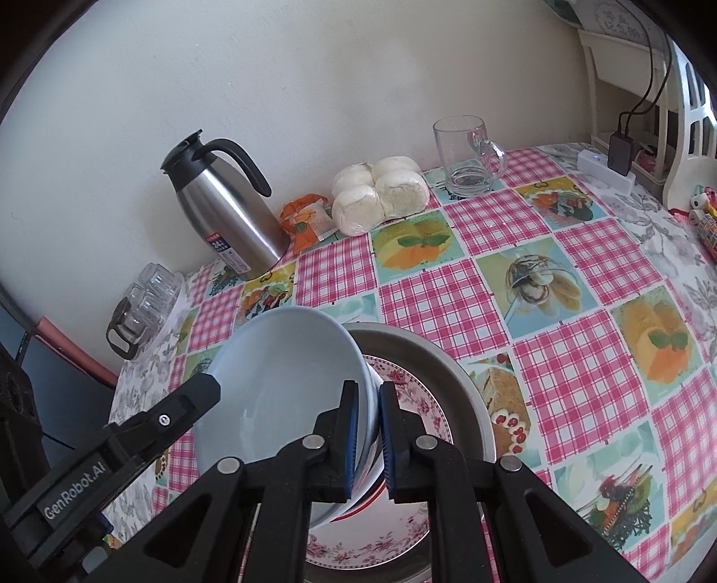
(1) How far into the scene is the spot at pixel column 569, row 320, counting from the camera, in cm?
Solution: Around 22.4 centimeters.
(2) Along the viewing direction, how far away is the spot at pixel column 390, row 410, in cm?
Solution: Around 9.6 centimeters.
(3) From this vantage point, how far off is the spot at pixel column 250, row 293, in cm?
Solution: Around 44.8 centimeters.
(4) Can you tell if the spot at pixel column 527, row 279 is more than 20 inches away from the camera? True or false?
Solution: False.
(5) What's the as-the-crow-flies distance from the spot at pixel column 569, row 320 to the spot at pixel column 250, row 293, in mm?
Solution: Around 465 millimeters.
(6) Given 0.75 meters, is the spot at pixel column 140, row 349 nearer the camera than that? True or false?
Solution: True.
